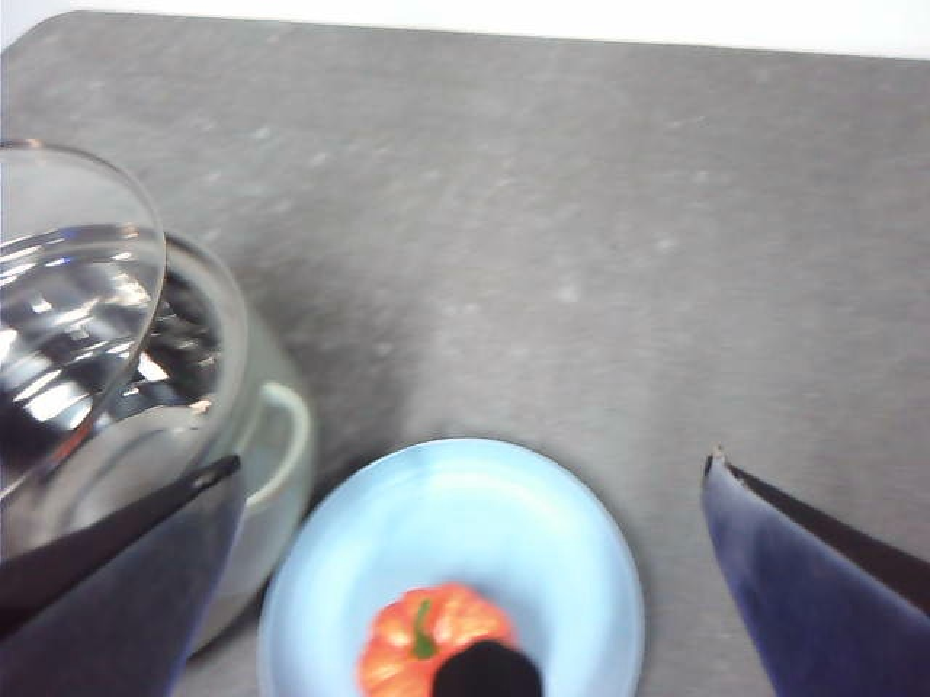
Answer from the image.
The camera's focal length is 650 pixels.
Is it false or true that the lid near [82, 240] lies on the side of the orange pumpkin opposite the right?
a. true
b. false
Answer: a. true
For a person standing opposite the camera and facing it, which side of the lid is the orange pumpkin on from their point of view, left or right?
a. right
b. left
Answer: b. left
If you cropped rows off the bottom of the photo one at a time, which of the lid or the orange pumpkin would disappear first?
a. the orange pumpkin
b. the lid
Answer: a. the orange pumpkin
